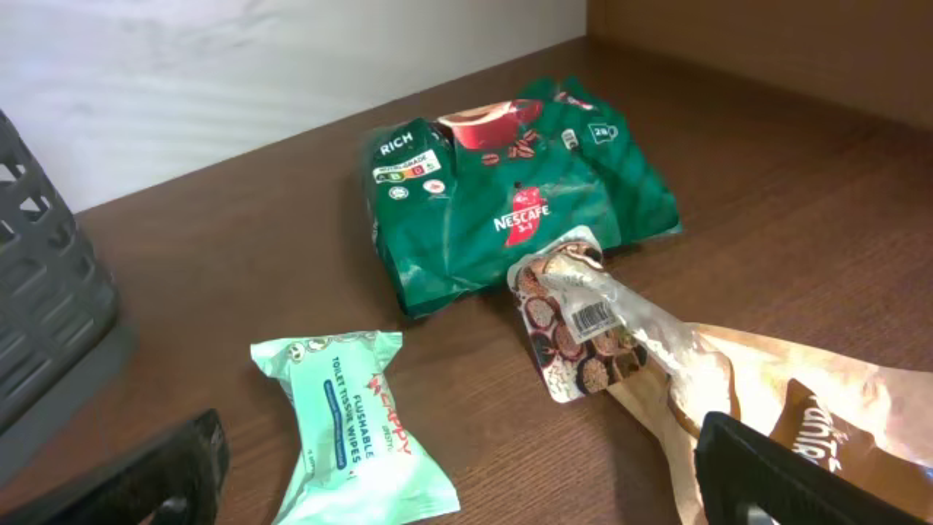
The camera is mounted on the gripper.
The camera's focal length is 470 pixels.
If the image were rotated 180 degrees in its own plane, which side of the mint wipes pack at (350, 423) would the brown cookie wrapper at (824, 435) be on, left or right? Answer: Left.
When passing the brown cookie wrapper at (824, 435) over to the mint wipes pack at (350, 423), does the object travel rightward in the photo? Answer: No.
